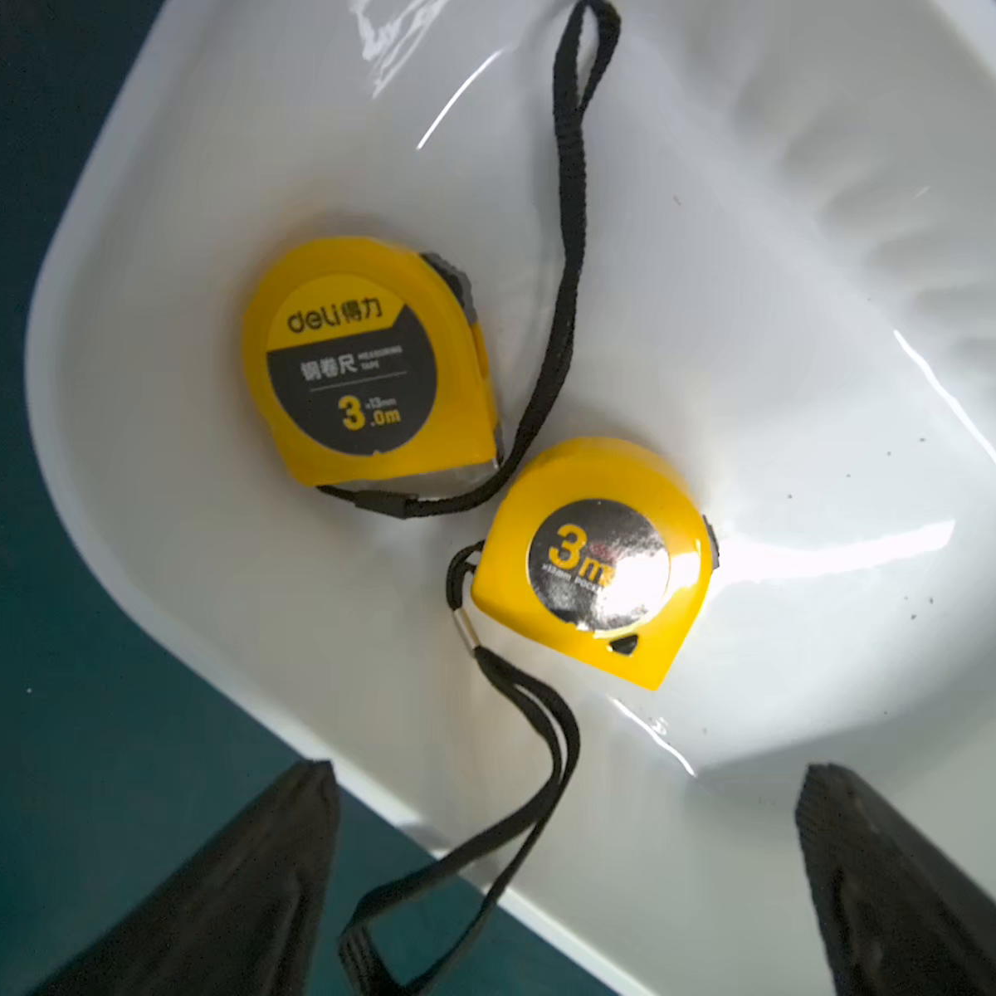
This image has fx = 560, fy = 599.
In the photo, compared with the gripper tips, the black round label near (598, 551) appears higher.
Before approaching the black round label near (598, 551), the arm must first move 0.7 cm right and 1.1 cm up.
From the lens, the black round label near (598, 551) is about 13.9 cm away.
